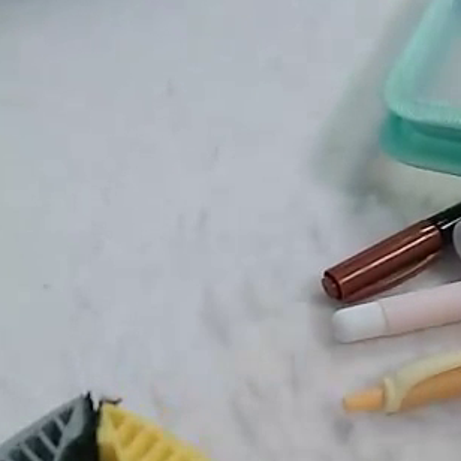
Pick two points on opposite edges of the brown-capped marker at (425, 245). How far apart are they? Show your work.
True span ≈ 1.2 cm
Endpoints: (414, 224), (432, 257)
Span in pixels = √((432 - 414)² + (257 - 224)²) = 38 px
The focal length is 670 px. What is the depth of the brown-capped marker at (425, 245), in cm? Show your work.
Depth = focal length · true span / span in pixels = 670 · 1.2 / 38 = 21.2 cm
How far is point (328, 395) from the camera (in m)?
0.208
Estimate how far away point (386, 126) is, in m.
0.233
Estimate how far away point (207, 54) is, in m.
0.329
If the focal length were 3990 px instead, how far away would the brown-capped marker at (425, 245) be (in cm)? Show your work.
Depth = focal length · true span / span in pixels = 3990 · 1.2 / 38 = 126.0 cm
